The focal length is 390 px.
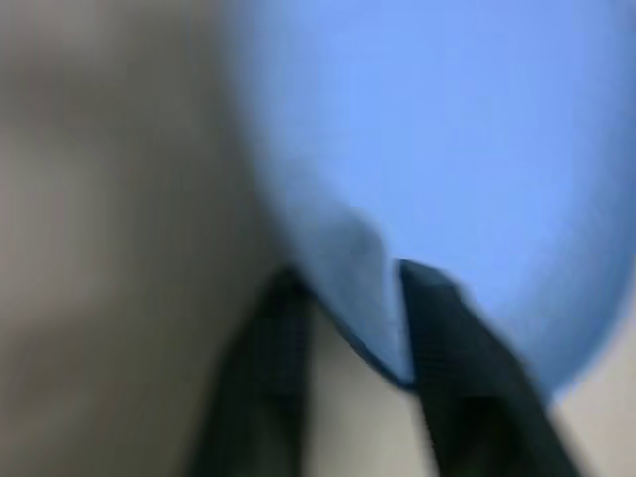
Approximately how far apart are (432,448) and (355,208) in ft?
0.197

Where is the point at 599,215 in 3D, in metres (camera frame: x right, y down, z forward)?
(0.117, -0.010, 0.161)

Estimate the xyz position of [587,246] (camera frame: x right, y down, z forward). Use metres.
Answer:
(0.109, 0.003, 0.157)

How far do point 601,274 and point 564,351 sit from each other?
36 mm

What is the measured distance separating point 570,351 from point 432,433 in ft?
0.347

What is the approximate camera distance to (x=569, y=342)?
0.145 metres

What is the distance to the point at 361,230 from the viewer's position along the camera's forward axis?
10.6cm

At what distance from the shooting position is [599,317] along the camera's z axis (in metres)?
0.151

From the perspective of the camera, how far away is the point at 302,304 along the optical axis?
78 mm

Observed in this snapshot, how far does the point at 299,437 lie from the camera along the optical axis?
6.5 cm

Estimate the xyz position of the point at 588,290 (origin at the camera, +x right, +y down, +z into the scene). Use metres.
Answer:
(0.105, 0.020, 0.151)

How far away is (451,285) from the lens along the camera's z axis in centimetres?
8.2

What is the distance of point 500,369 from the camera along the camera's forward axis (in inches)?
2.52

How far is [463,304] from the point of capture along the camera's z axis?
7.8 cm

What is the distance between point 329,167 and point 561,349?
11.3 cm

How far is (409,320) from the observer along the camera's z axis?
0.080 m
